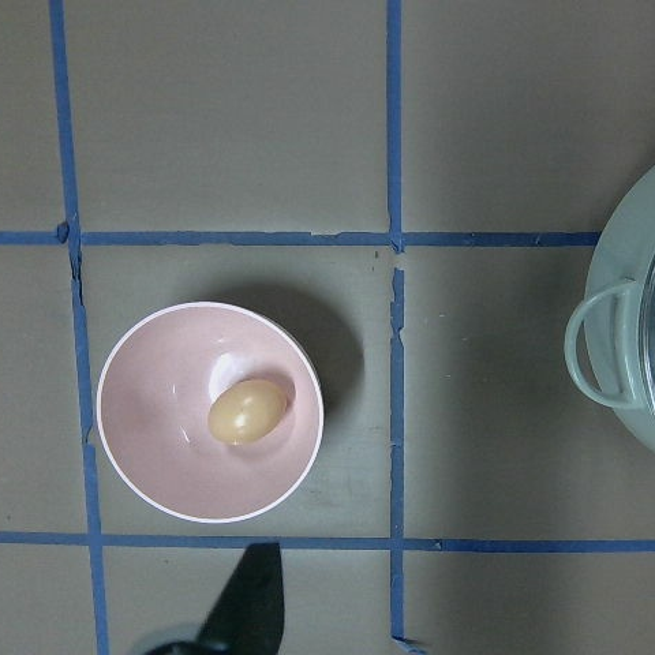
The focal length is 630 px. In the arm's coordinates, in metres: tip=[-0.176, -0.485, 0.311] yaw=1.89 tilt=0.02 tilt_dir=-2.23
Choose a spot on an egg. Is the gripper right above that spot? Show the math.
Egg: pixel (246, 412)
Where the gripper would land: (445, 364)
Offset right in the image ≈ -0.142 m
Offset up in the image ≈ -0.026 m
Image right, in the arm's axes = (cos(yaw), sin(yaw)) = (cos(1.89), sin(1.89)) = (-0.314, 0.949)
Image up, in the arm's axes = (-sin(yaw), cos(yaw)) = (-0.949, -0.314)
Move = offset right * image right + offset up * image up = -0.142 * (-0.314, 0.949) + (-0.026) * (-0.949, -0.314) = (0.069, -0.127) m
Goal = tip + move = (-0.176, -0.485) + (0.069, -0.127) = (-0.107, -0.612) m
Distance to move = sqrt(0.069^2 + (-0.127)^2) = 0.145 m
Lined up (within 0.02 m)? 0.145 >= 0.02, so no
